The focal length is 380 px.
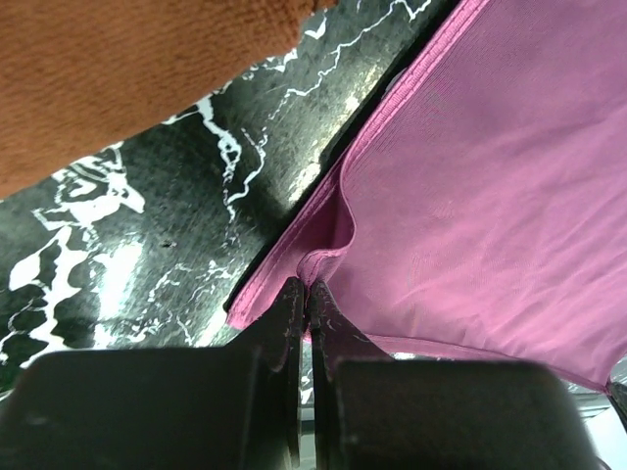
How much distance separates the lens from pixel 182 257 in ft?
0.441

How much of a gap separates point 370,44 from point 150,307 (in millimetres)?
120

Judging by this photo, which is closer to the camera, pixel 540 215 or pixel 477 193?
pixel 477 193

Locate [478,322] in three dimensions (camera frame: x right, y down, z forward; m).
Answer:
(0.107, 0.055, 0.248)

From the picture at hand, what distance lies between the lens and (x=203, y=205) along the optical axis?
0.123m

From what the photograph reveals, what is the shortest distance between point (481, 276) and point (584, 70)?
0.357 ft

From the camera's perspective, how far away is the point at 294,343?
0.085 metres

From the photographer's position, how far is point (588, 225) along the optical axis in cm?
21.3

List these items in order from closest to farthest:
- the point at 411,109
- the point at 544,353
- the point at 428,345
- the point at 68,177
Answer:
1. the point at 68,177
2. the point at 411,109
3. the point at 428,345
4. the point at 544,353

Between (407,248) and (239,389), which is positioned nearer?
(239,389)

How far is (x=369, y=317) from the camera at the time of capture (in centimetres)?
19.6

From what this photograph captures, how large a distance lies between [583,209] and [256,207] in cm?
17.6

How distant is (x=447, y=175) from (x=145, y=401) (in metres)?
0.144

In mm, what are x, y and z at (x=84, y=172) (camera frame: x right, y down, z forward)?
(-63, -18, 104)

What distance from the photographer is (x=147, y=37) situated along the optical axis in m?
0.066

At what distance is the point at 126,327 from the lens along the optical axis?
0.148 m

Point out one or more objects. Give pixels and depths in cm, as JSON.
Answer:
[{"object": "napkin", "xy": [470, 186], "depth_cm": 16.0}]

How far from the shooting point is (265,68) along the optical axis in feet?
0.333
